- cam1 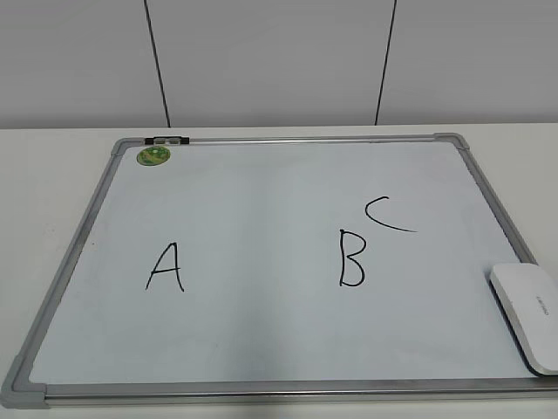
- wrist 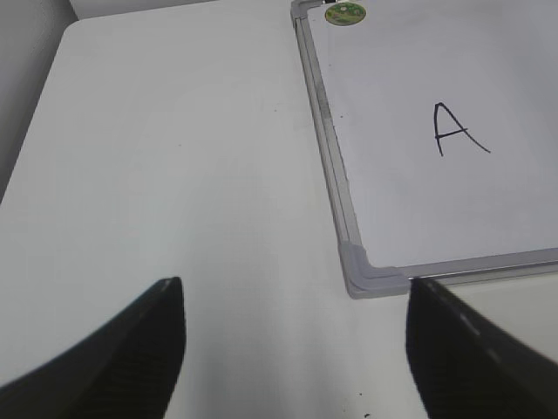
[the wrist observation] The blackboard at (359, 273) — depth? 363 mm
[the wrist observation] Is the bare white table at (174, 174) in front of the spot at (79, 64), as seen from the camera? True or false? true
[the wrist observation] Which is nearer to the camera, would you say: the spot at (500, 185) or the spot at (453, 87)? the spot at (500, 185)
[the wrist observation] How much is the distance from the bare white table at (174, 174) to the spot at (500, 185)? 323 mm
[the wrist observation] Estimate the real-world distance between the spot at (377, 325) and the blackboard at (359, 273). 44 mm
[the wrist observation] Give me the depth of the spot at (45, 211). 440 mm
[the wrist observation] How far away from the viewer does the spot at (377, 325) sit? 343 mm
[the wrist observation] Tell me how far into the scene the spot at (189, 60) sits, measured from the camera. 574 mm
